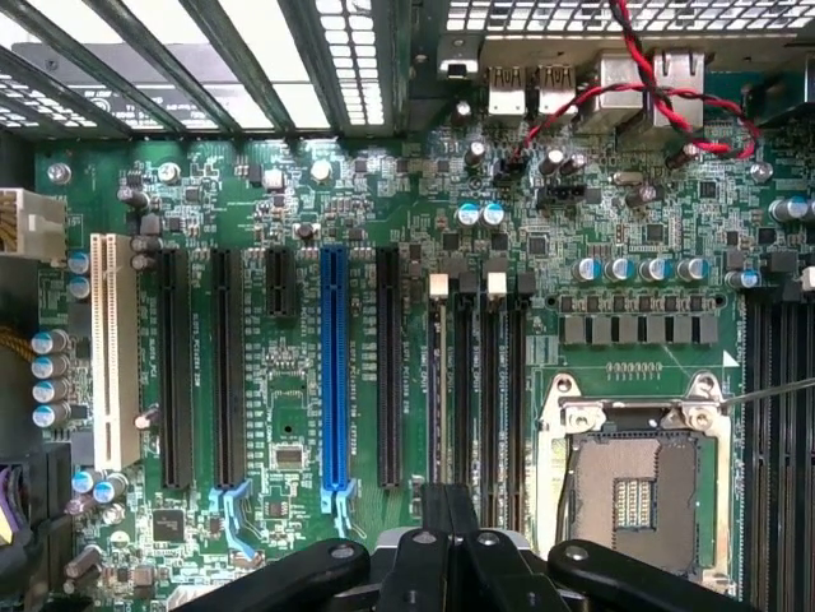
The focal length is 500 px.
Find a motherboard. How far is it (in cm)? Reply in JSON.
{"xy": [298, 332], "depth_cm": 19.5}
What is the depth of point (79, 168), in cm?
19.2
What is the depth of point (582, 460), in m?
0.195
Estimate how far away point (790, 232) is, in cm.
19.6
